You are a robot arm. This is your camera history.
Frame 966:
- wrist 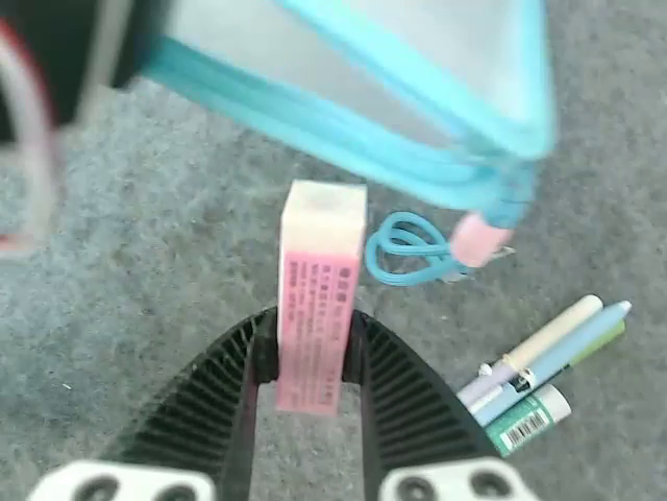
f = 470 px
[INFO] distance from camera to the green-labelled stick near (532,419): 0.261 m
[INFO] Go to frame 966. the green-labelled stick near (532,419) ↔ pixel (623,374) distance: 0.067 m
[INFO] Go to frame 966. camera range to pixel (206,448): 0.083 m
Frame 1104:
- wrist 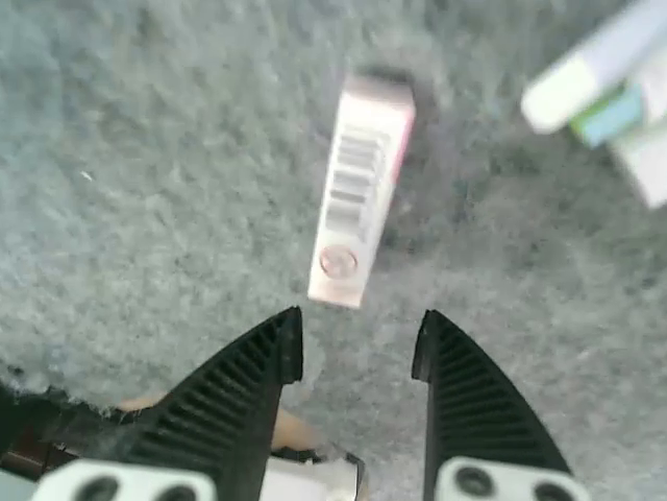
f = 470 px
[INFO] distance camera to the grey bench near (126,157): 0.129 m
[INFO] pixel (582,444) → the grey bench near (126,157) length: 0.198 m
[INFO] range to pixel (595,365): 0.164 m
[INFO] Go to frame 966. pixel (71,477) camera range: 0.071 m
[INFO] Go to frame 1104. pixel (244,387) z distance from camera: 0.101 m
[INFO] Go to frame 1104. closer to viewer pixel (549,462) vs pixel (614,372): pixel (549,462)
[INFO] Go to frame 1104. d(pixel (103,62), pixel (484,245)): 0.111 m
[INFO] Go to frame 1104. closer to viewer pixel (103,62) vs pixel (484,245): pixel (103,62)
